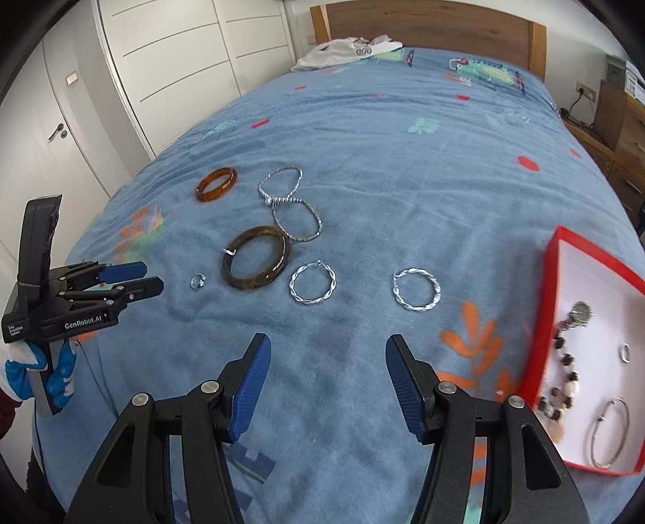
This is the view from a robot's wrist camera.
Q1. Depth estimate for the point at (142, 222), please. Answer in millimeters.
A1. 353 millimeters

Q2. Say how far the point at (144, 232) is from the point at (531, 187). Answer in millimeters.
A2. 599 millimeters

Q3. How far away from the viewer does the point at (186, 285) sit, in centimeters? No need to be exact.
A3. 25 centimeters

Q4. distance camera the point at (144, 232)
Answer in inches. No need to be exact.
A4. 13 inches

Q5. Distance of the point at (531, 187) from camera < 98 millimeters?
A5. nope

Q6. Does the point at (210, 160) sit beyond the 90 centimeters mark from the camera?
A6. nope

